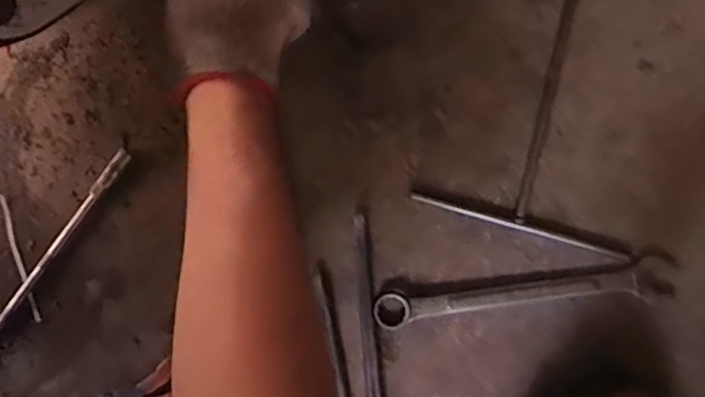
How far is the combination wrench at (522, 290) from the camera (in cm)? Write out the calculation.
Edge pixels: (370, 307), (650, 271)
True size across the view: about 24.3 cm
Size in the image = sqrt((650 - 370)^2 + (307 - 271)^2) = 282 px
Focal length: about 590 px
Depth = focal length * true size / size in the image = 590 * 24.3 / 282 = 50.8 cm
